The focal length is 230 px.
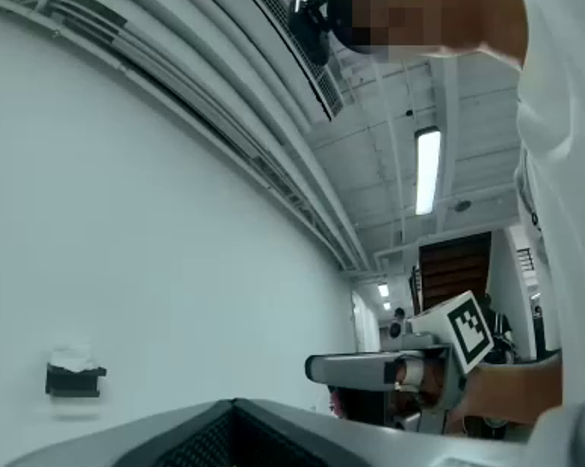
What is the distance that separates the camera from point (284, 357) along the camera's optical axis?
1646 mm

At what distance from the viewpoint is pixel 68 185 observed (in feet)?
1.98

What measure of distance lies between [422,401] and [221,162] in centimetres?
174.4

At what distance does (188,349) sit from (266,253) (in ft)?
3.60

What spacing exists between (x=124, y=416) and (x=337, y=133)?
2478mm

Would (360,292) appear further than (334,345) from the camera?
Yes

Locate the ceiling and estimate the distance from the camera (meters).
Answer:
[340, 105], 1.665 meters

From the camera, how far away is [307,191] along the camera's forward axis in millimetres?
2163

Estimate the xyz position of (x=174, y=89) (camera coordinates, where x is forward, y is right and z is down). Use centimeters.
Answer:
(126.2, -66.0, -94.9)

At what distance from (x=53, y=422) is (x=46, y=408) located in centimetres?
5.2

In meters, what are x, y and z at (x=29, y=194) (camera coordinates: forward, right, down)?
(0.455, -0.831, -0.203)

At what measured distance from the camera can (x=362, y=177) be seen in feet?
8.86

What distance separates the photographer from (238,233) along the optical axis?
5.126 ft

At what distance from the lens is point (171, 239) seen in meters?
1.00

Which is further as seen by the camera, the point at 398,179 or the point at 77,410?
the point at 398,179

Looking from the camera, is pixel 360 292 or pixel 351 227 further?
pixel 360 292

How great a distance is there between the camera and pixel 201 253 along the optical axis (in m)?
1.17

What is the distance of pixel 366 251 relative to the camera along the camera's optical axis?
4.26 meters
